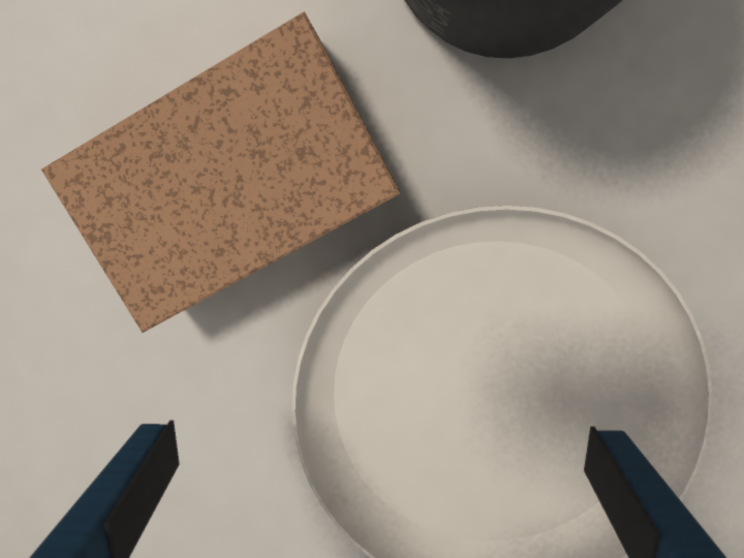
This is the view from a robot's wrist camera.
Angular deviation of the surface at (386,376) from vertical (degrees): 90
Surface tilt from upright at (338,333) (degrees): 62
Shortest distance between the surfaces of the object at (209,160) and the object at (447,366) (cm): 1.0
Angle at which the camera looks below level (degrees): 79
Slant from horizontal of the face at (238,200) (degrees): 0
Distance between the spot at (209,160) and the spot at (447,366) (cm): 10.0
